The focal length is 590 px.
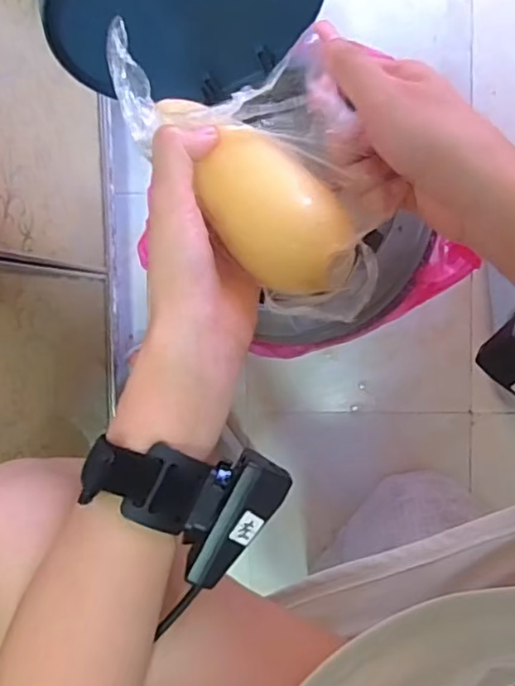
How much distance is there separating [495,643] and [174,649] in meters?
0.202

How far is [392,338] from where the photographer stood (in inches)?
29.84

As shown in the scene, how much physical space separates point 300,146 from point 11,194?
315 millimetres

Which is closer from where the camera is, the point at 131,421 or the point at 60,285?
the point at 131,421

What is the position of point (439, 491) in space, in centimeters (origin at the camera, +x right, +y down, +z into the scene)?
(20.5, 16.7, 64.0)

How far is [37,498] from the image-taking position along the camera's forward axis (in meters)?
0.306

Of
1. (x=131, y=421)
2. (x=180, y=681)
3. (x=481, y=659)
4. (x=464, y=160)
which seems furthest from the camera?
(x=481, y=659)

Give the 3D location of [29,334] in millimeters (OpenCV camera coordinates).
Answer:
(-200, -7, 537)

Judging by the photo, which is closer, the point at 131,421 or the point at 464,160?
the point at 464,160

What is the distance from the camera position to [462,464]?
0.752 meters

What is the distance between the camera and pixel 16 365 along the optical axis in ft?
1.691

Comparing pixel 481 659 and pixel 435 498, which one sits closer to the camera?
pixel 481 659

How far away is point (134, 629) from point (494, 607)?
229mm

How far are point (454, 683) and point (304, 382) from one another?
1.442 feet

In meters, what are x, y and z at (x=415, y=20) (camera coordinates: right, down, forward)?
(0.204, -0.414, 0.750)

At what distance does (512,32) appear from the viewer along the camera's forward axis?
733mm

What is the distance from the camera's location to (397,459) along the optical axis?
77.1 centimetres

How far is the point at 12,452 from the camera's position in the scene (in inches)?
19.79

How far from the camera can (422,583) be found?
46.7cm

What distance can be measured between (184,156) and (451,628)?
325mm

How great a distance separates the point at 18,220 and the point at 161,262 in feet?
0.987

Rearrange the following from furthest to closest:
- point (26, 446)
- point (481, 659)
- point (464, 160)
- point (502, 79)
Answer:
point (502, 79) > point (26, 446) > point (481, 659) > point (464, 160)

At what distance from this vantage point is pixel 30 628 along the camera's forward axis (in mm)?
260
